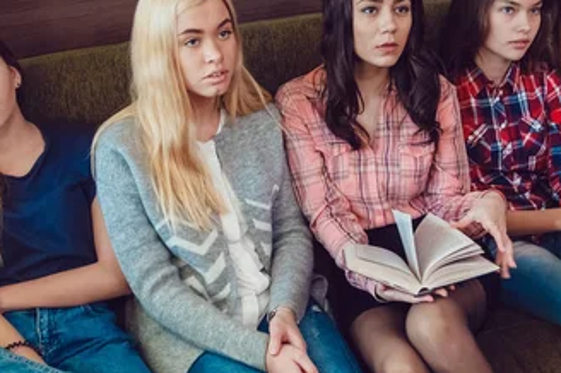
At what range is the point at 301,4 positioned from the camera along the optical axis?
2.01 m

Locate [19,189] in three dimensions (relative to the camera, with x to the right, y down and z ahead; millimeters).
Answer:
(-528, 6, 1440)

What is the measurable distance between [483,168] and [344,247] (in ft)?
1.49

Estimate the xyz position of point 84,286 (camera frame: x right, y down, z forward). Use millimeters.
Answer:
(-388, 199, 1400)

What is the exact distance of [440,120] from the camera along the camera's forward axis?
4.94 feet

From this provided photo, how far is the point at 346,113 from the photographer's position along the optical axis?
1492 millimetres

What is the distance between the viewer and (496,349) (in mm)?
1359

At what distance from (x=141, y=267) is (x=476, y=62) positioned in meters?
0.89

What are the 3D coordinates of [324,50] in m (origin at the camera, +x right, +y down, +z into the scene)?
(0.09, -0.29, 1.50)

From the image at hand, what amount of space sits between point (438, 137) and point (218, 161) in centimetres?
48

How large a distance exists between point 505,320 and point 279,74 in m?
0.79

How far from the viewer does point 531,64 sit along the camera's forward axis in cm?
160

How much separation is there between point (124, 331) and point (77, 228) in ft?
0.76

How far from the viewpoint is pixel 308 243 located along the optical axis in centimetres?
144

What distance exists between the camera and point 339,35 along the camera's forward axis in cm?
146

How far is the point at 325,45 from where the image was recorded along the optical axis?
150cm

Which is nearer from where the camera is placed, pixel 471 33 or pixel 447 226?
pixel 447 226

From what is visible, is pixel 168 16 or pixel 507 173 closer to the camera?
pixel 168 16

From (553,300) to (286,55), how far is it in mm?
843

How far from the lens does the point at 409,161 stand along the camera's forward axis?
1492mm
